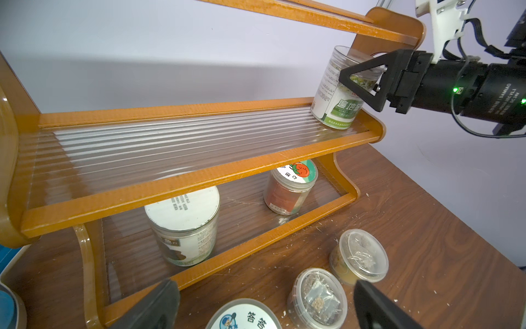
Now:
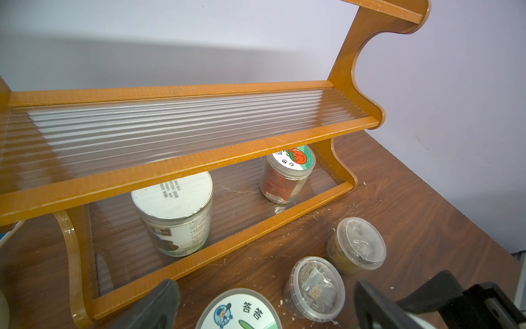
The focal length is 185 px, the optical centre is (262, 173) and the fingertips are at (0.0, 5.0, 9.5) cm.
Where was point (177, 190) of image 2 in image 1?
[186, 202]
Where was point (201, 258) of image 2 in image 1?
[207, 267]
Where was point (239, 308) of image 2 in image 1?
[243, 318]
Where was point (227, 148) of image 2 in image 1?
[234, 164]
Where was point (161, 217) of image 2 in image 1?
[171, 229]
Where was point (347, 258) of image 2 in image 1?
[350, 270]
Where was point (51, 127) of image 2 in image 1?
[75, 145]
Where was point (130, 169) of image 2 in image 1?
[145, 184]
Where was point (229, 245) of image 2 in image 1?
[234, 255]
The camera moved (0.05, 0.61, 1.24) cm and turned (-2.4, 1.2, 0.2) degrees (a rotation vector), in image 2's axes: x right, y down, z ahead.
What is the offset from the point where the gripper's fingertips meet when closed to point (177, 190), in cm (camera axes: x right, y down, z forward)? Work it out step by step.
In image 1: (186, 202)
Lens distortion: small
With the camera's turn undone = (186, 202) rotated by (2.4, -1.2, -0.2) degrees = (182, 195)
Shift in x = 182 − 177 = 5 px, too small to triangulate
Estimated depth ≈ 20.3 cm
Right of the camera ≈ -9.4 cm
Down from the camera ≈ 1.7 cm
Offset = (right, down, depth) − fingertips = (-9.4, 1.7, 20.3) − (0.0, 5.0, 9.5) = (-9.4, -3.3, 10.8) cm
Would closing now pinch that exact spot? no
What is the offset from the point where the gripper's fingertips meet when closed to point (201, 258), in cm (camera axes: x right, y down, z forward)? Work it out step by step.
In image 1: (207, 267)
Lens distortion: small
With the camera's turn undone = (207, 267) rotated by (2.4, -1.2, -0.2) degrees = (204, 258)
Shift in x = 204 − 201 = 3 px, too small to triangulate
Estimated depth ≈ 25.7 cm
Right of the camera ≈ -8.6 cm
Down from the camera ≈ 10.9 cm
Offset = (right, down, depth) − fingertips = (-8.6, 10.9, 25.7) − (0.0, 5.0, 9.5) = (-8.6, 5.9, 16.2) cm
Would closing now pinch that exact spot? no
